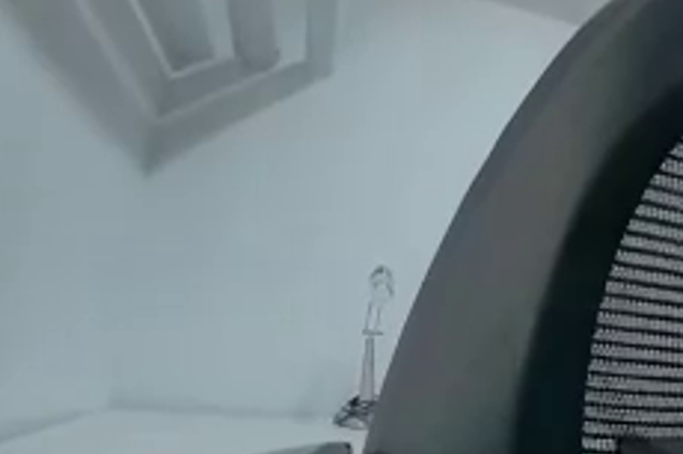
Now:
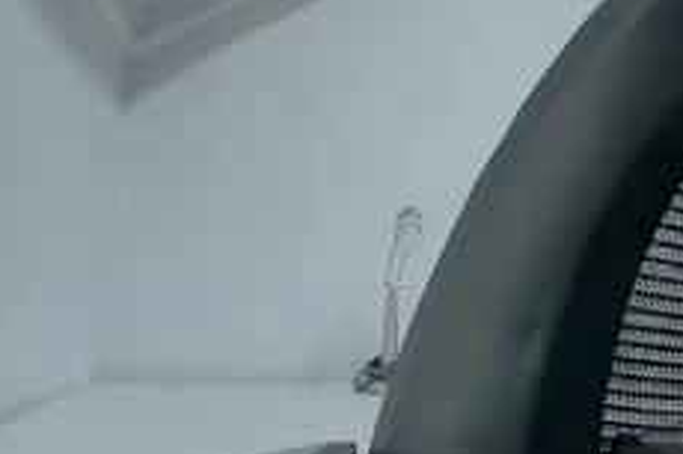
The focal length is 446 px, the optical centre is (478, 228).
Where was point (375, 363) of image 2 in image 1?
[353, 402]
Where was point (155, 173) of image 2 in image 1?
[173, 230]
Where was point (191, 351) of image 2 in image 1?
[197, 384]
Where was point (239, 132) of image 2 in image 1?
[245, 197]
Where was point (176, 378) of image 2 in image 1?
[183, 407]
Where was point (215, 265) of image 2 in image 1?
[221, 311]
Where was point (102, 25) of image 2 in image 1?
[131, 104]
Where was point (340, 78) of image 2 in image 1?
[333, 151]
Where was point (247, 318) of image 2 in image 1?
[247, 358]
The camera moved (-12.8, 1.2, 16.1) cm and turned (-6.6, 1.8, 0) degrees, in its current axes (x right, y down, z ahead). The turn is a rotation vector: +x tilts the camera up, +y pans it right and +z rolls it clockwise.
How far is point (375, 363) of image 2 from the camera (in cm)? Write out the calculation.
Same point in image 1: (353, 402)
Lens distortion: too large to triangulate
Depth by eye ≈ 101.4 cm
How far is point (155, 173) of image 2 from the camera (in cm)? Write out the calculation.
Same point in image 1: (173, 230)
Lens distortion: too large to triangulate
Depth by eye ≈ 100.4 cm
